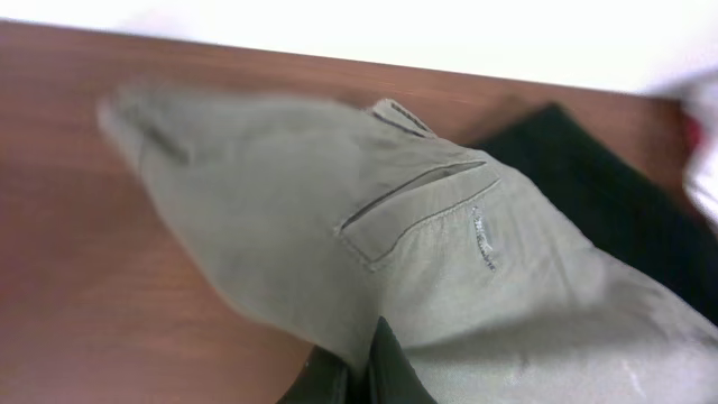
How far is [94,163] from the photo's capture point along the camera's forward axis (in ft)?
0.998

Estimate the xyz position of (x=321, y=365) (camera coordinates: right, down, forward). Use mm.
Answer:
(-6, 30, 65)

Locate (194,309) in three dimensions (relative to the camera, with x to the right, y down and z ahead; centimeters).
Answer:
(-11.9, 8.0, 26.6)

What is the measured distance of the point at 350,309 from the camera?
8.30 inches

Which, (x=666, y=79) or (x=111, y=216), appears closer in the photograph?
(x=111, y=216)

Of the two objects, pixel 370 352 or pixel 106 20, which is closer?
pixel 370 352

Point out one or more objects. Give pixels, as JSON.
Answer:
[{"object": "khaki garment", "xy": [471, 279]}]

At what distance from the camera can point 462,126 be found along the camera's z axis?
13.09 inches

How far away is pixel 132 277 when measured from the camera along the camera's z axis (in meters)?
0.273

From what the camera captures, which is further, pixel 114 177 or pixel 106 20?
pixel 106 20

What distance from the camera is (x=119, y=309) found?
264 millimetres

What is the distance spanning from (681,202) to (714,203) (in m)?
0.036

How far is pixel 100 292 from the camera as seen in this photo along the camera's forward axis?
0.878ft

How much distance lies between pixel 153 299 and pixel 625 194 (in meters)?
0.375

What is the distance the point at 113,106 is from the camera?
323mm

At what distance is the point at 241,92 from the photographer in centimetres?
33.5

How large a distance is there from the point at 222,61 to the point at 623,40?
1.210 ft

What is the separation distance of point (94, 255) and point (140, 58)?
190 millimetres
